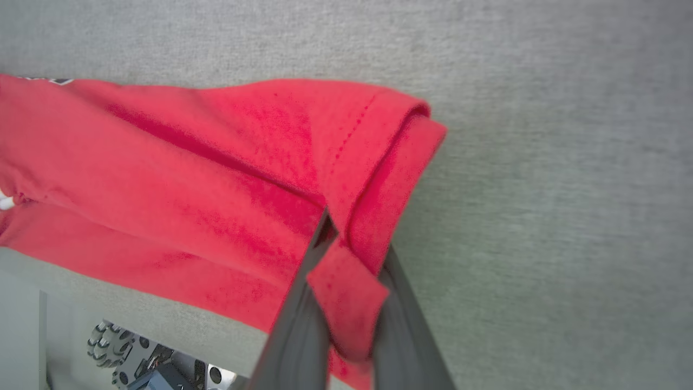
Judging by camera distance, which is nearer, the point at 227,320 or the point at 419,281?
the point at 419,281

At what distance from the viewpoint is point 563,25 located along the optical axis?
0.326ft

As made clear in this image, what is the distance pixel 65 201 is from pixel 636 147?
1.055 feet

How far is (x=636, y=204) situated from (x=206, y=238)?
0.195 metres

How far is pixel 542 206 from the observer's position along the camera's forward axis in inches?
4.18

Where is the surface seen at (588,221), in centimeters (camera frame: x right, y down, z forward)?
(9.6, 1.2, 10.2)

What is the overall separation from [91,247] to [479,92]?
0.264 metres

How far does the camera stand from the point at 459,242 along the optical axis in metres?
0.116

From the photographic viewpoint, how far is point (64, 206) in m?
0.183

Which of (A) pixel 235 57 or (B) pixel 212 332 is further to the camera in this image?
(B) pixel 212 332

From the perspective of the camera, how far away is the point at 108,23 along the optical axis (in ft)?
0.546

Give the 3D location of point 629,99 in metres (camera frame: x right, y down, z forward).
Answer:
(0.107, -0.035, 0.095)

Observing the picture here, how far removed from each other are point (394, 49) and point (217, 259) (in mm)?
139

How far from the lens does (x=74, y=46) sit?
0.581ft

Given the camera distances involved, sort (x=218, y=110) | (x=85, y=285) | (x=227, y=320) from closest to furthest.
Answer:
(x=218, y=110), (x=227, y=320), (x=85, y=285)

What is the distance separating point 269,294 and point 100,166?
0.133 metres

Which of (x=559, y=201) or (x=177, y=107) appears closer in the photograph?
(x=559, y=201)

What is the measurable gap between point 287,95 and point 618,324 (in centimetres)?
17.2

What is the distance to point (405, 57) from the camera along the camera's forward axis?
0.115 m

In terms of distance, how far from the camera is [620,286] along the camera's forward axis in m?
0.102

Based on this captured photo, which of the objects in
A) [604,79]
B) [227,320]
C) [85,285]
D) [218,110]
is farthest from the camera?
[85,285]

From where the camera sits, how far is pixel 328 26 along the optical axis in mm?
124

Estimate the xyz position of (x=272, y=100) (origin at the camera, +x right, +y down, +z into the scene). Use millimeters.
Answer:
(-35, -43, 124)
